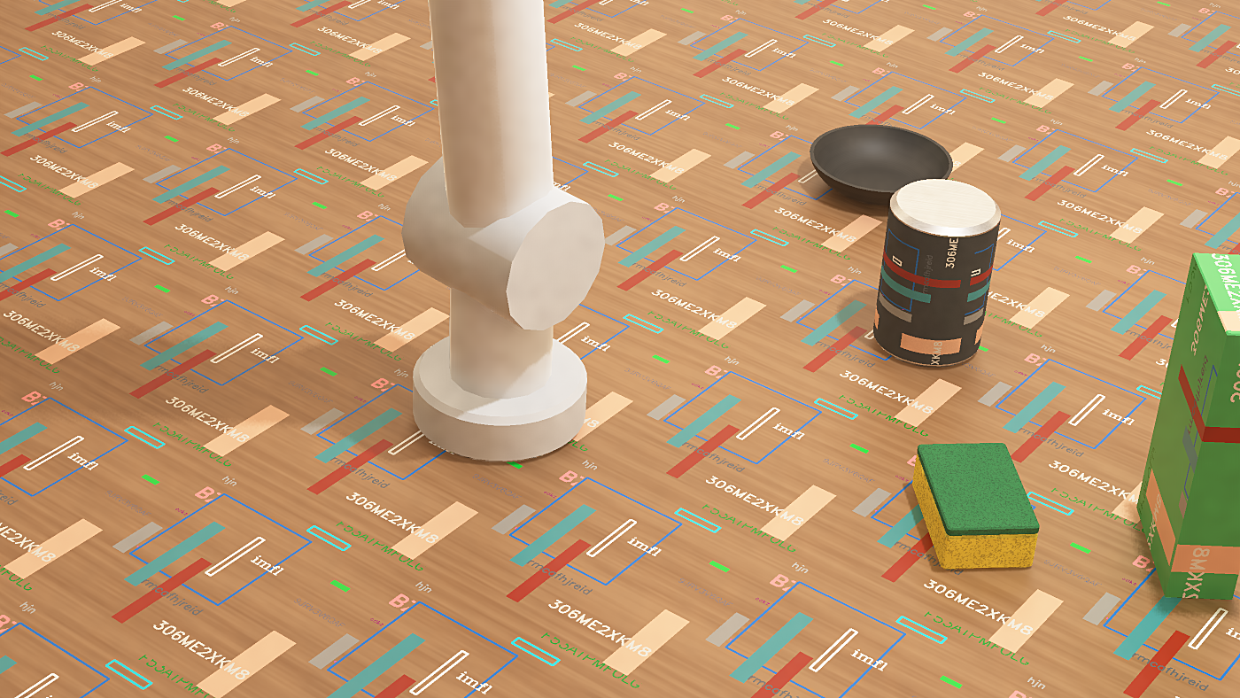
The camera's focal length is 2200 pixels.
The distance of the sponge near (974,506) from the bowl near (877,160) is about 1.6 feet.
In camera coordinates, the can near (935,272) has a depth of 4.8 feet.
The distance from the camera to the box near (1198,441) is 4.1 feet.
The z-distance from the camera to the sponge near (974,506) is 4.3 feet.
Of the bowl near (877,160) and point (207,400), the one sitting further away is the bowl near (877,160).
As for point (519,625) and point (577,192), the farther away is point (577,192).
